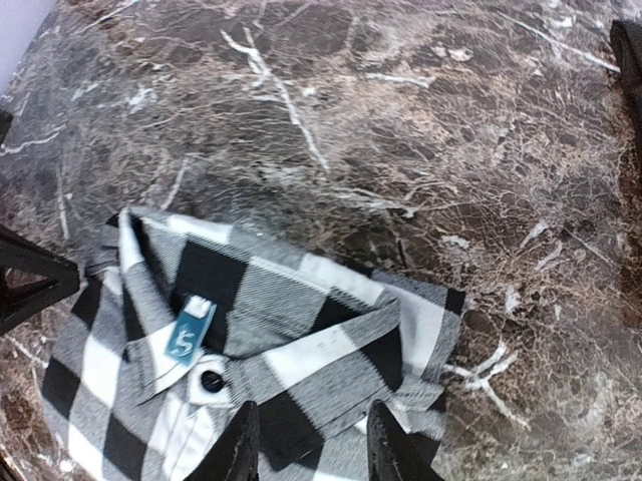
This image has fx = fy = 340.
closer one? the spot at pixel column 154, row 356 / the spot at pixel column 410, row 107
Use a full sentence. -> Looking at the spot at pixel column 154, row 356 and the spot at pixel column 410, row 107, what sits nearer the lens is the spot at pixel column 154, row 356.
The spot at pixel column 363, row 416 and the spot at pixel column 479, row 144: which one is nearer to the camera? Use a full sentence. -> Between the spot at pixel column 363, row 416 and the spot at pixel column 479, row 144, the one closer to the camera is the spot at pixel column 363, row 416.
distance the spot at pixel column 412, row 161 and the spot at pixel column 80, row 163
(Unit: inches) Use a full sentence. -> The spot at pixel column 412, row 161 and the spot at pixel column 80, row 163 are 11.4 inches apart.
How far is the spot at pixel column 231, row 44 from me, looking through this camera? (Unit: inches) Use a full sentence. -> In camera coordinates, the spot at pixel column 231, row 44 has a depth of 9.7 inches.
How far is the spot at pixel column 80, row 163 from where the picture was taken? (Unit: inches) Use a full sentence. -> Measured from the camera, the spot at pixel column 80, row 163 is 10.6 inches away.
